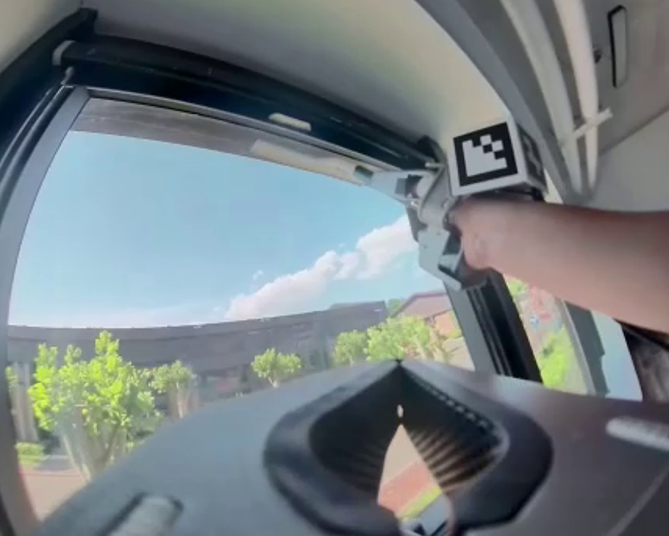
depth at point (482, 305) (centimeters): 46.8
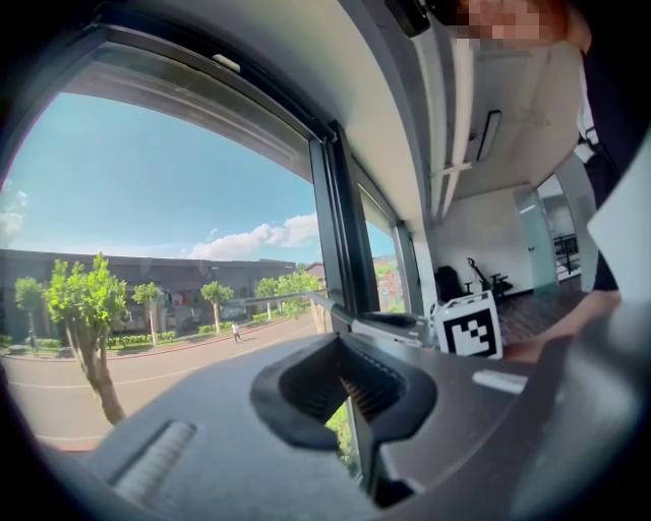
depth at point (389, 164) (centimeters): 81.8
